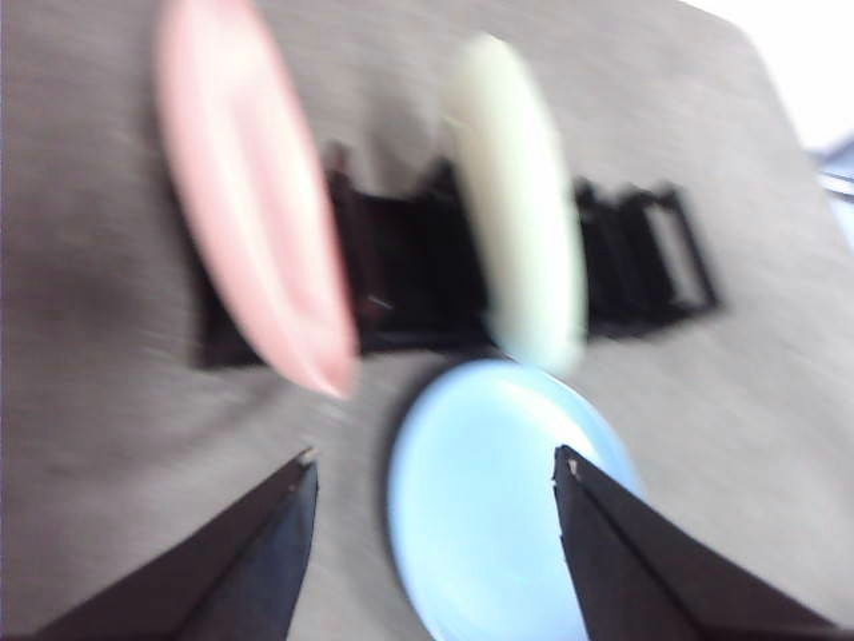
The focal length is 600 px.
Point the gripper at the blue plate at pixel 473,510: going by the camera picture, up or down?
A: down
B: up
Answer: A: down
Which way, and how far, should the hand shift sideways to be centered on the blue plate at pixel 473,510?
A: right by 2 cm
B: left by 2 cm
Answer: A: right by 2 cm
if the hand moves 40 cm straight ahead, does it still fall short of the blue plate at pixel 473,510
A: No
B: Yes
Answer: A: No
